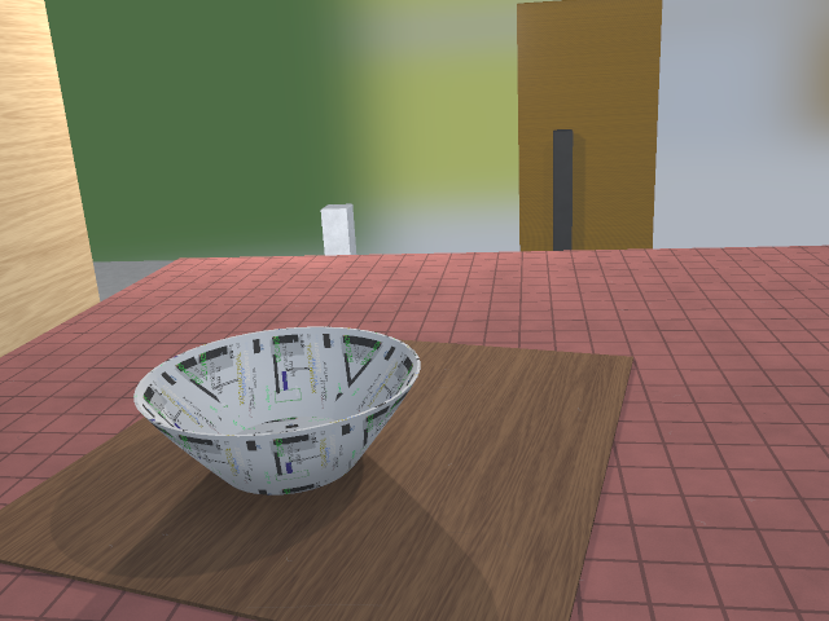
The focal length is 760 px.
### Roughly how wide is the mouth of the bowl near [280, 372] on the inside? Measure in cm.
about 18.0cm

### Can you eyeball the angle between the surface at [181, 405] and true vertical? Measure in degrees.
about 36 deg

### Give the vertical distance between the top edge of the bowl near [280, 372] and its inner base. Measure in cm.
about 5.6cm

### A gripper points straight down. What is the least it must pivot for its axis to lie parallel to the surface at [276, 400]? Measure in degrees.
about 37 deg

